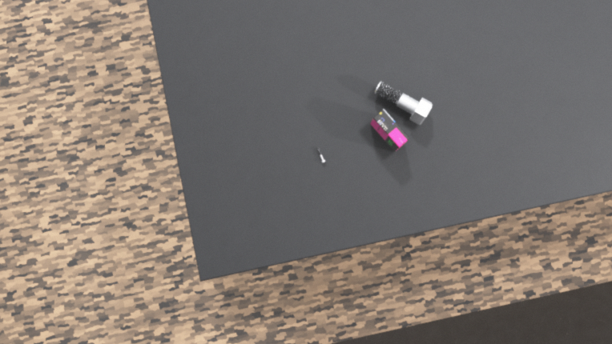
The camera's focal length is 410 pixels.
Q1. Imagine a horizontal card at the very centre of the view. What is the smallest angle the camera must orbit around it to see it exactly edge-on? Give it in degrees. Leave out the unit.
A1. 83

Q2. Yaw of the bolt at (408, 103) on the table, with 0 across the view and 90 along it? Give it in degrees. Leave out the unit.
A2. 30

